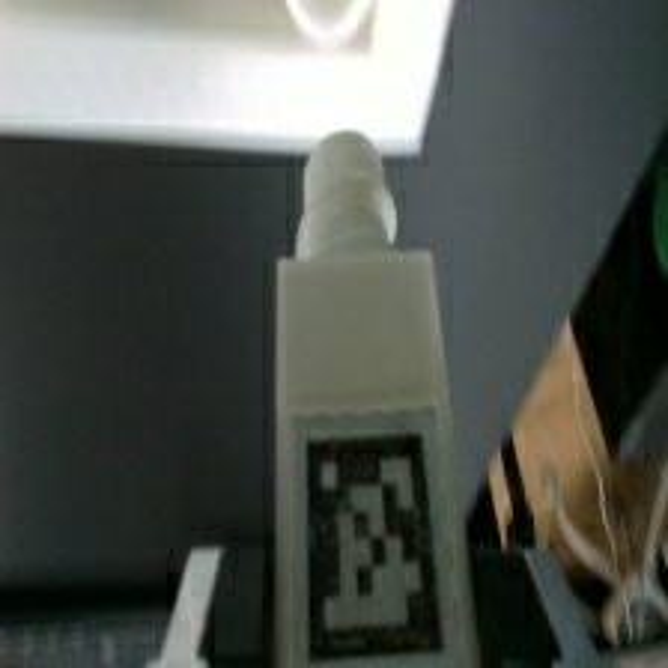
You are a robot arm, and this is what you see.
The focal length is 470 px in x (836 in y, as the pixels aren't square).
As for the spot at pixel (269, 105) and the spot at pixel (618, 126), the farther away is the spot at pixel (618, 126).
The camera depth at the spot at pixel (612, 225) is 28.4 centimeters.
Going straight from the spot at pixel (618, 126) to the spot at pixel (612, 225) covers 4.7 centimeters.
The image puts the spot at pixel (487, 144) at a depth of 24.3 centimeters.
